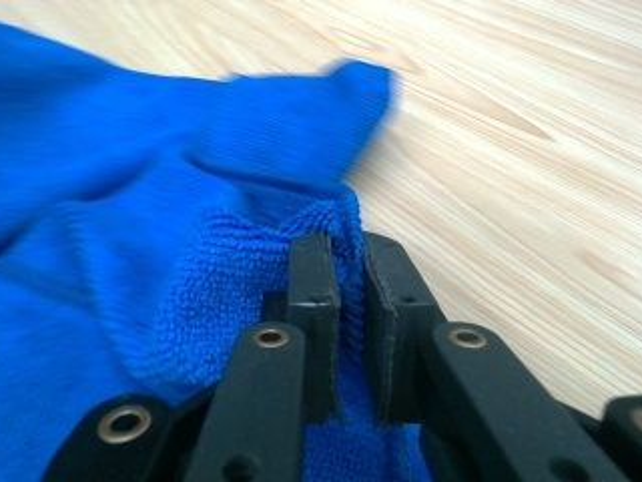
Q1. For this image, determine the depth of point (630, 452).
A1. 5.3 centimeters

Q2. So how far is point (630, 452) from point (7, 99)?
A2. 21.9 centimeters

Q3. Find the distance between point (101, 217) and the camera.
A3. 14.9 centimeters

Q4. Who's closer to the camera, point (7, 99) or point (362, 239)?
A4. point (362, 239)

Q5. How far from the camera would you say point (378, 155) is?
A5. 19.4 centimeters

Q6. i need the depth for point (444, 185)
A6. 18.7 centimeters

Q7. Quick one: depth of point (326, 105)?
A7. 19.0 centimeters

